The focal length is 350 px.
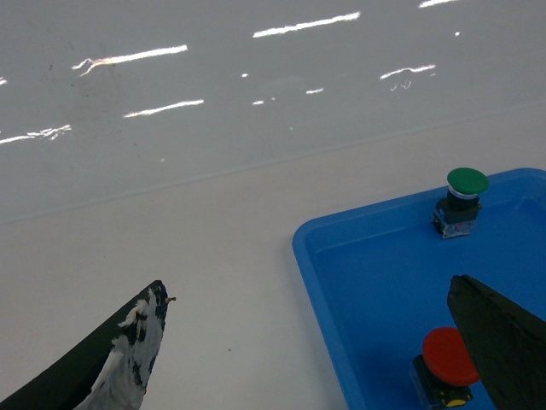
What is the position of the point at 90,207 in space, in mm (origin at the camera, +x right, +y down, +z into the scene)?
(-278, -9, 495)

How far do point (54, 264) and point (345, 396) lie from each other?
37.9 cm

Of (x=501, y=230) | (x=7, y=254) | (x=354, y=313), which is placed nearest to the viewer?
(x=354, y=313)

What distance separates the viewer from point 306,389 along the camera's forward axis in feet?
0.94

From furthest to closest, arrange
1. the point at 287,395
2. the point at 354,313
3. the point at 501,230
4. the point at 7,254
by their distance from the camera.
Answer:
the point at 7,254 → the point at 501,230 → the point at 354,313 → the point at 287,395

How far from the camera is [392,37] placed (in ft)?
1.66

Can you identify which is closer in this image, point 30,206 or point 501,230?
point 501,230

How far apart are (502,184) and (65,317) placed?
513mm

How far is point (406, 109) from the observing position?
21.69 inches

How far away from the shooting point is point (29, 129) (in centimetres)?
46.0

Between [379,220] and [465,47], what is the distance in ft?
1.15

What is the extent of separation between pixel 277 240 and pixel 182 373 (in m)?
0.17

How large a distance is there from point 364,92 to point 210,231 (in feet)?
1.03

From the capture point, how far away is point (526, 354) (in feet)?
0.24

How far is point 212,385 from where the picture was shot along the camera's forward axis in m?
0.30

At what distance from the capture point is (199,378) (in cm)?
30.6

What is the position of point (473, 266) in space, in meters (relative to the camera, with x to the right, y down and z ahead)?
(0.197, 0.054, 0.355)

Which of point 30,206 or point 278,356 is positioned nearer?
point 278,356

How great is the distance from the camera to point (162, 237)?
1.439 ft

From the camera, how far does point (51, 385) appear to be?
0.204ft

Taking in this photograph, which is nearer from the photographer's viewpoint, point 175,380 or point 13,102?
point 175,380

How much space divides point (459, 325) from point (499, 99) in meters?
0.61

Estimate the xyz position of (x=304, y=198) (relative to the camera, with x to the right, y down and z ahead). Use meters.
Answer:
(0.030, -0.020, 0.462)
